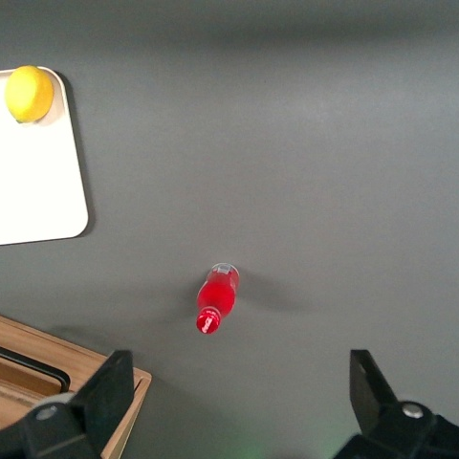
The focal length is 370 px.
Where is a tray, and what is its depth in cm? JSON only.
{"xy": [17, 190], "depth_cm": 59.4}
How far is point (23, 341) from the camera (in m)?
0.58
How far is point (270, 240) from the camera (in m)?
0.61
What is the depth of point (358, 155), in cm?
59.2
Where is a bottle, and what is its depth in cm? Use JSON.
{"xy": [216, 294], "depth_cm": 50.6}
